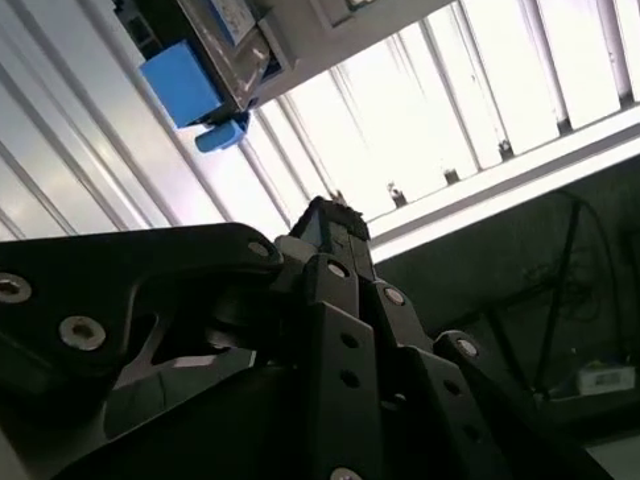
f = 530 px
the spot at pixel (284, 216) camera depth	39.9 centimeters
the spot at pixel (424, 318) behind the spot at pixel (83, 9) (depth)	113.7 centimeters
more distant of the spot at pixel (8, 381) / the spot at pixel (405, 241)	the spot at pixel (405, 241)
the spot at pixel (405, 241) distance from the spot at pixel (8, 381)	35.5 centimeters
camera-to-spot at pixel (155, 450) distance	6.4 centimeters
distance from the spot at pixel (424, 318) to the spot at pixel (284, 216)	113.6 centimeters
